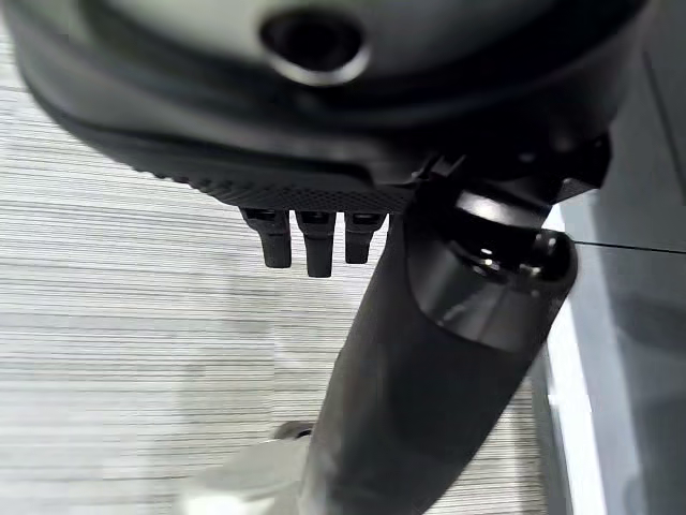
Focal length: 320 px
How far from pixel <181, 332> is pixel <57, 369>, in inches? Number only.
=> 7.1
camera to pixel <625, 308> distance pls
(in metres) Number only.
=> 0.526
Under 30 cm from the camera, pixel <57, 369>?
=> no
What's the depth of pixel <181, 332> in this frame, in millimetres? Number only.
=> 548
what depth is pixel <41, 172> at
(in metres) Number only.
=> 0.569
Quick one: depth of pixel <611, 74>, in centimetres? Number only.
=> 4.7
